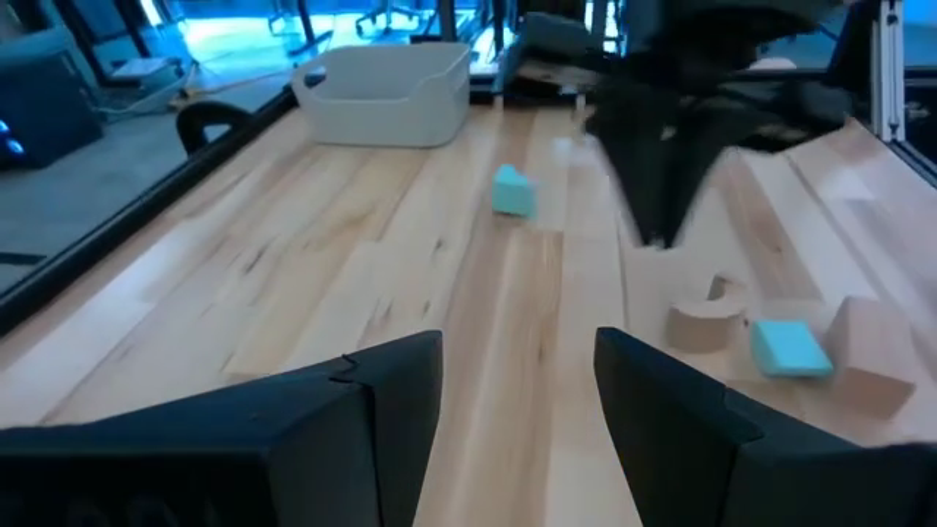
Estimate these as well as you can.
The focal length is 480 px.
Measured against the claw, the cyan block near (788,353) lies right.
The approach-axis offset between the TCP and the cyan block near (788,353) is 14.0 cm.
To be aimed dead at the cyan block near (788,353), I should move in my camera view down.
